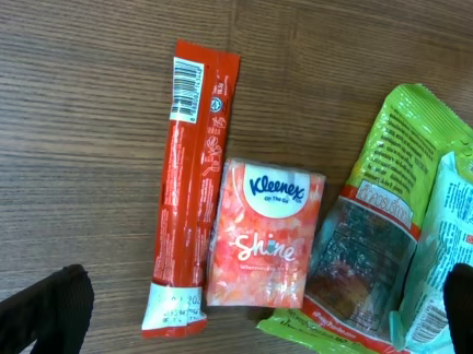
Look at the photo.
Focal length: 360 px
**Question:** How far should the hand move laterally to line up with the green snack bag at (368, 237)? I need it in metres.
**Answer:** right by 0.058 metres

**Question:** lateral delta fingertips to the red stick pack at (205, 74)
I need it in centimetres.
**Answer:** left by 3.4 centimetres

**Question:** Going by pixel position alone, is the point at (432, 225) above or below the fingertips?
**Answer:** above

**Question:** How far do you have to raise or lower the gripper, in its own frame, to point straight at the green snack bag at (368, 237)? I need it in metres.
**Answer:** down by 0.060 metres

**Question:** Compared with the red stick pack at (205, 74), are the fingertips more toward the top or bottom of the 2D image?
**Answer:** bottom

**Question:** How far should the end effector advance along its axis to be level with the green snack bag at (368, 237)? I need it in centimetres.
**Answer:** approx. 9.5 centimetres

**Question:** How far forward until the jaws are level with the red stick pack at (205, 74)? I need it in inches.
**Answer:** approx. 4.6 inches

